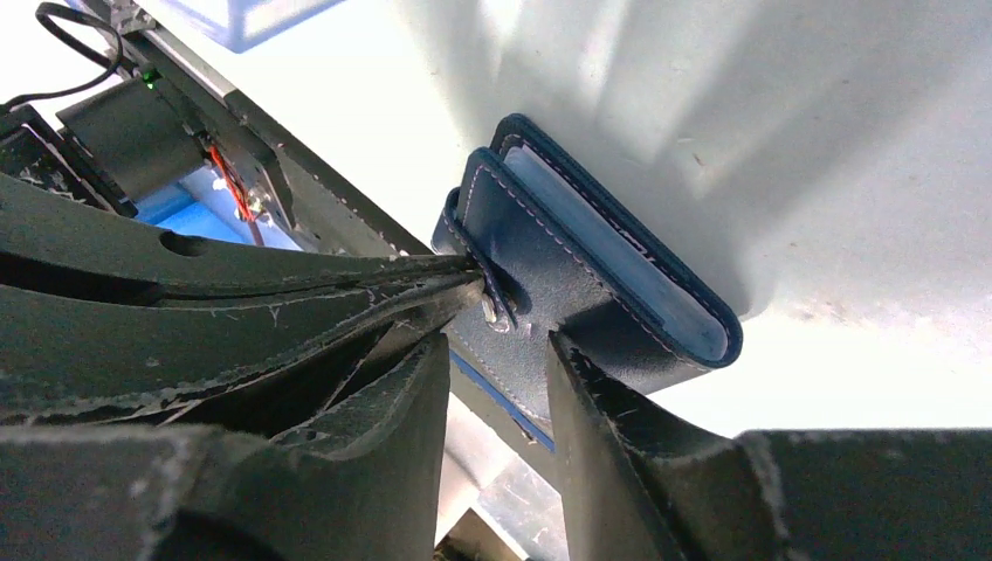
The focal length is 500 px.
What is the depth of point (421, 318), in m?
0.143
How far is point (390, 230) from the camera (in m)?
0.230
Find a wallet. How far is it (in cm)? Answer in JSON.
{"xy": [587, 279], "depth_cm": 12.0}
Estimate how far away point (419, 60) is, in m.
0.133
